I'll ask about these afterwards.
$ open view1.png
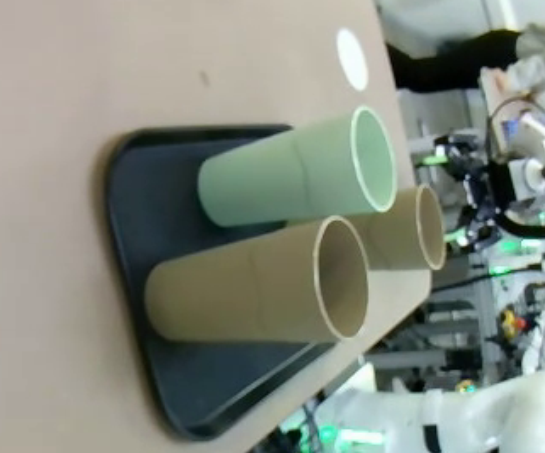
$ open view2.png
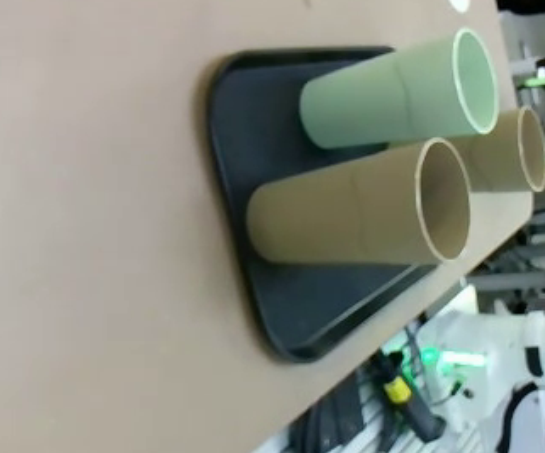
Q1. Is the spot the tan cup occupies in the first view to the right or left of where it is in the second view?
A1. left

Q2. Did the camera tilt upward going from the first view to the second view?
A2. no

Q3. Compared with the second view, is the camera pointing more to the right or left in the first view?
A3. right

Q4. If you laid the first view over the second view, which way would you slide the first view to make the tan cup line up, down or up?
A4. up

